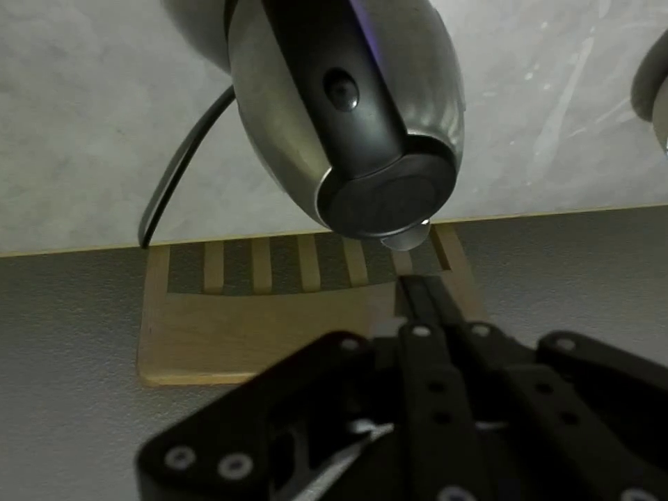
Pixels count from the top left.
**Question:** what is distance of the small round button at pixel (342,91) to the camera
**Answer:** The small round button at pixel (342,91) is at a depth of 0.234 m.

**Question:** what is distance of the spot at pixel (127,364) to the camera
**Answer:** The spot at pixel (127,364) is at a depth of 0.600 m.

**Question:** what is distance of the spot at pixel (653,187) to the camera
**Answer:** The spot at pixel (653,187) is at a depth of 0.685 m.

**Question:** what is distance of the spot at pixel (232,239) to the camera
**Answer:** The spot at pixel (232,239) is at a depth of 0.613 m.

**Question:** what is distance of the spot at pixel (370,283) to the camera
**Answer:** The spot at pixel (370,283) is at a depth of 0.617 m.

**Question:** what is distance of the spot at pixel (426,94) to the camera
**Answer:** The spot at pixel (426,94) is at a depth of 0.267 m.

